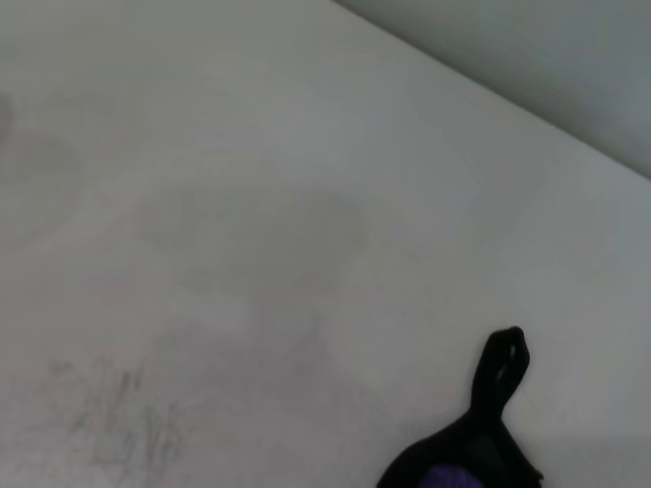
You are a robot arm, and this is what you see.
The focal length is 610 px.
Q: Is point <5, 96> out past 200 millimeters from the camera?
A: yes
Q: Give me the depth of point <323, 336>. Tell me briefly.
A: Roughly 271 millimeters.
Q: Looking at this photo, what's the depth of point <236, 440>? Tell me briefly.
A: Somewhere near 245 millimeters.
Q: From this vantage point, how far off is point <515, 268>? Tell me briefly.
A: Roughly 295 millimeters.
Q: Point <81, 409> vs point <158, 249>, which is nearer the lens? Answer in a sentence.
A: Point <81, 409> is nearer the lens.
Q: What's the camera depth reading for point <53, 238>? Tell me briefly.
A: About 293 millimeters.
